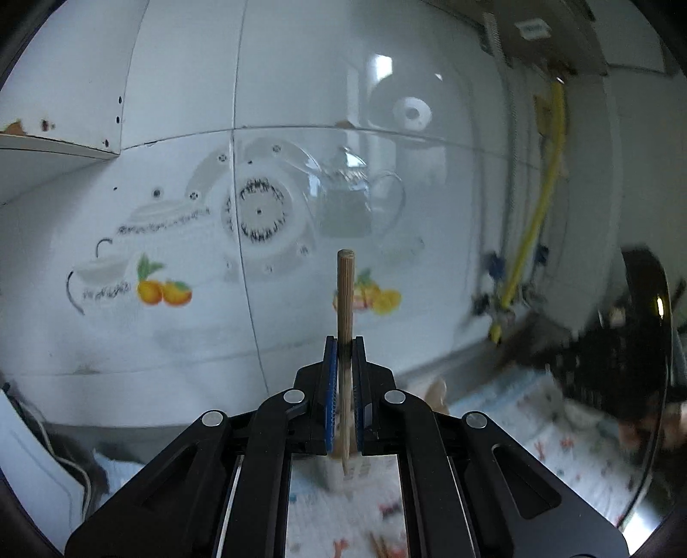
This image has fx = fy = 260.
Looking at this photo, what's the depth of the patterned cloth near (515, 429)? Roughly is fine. 0.37 m
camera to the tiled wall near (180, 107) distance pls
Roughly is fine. 0.18 m
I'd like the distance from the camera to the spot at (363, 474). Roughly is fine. 0.28 m
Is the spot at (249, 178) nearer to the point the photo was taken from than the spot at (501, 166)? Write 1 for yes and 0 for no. 1
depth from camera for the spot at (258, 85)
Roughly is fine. 0.20 m
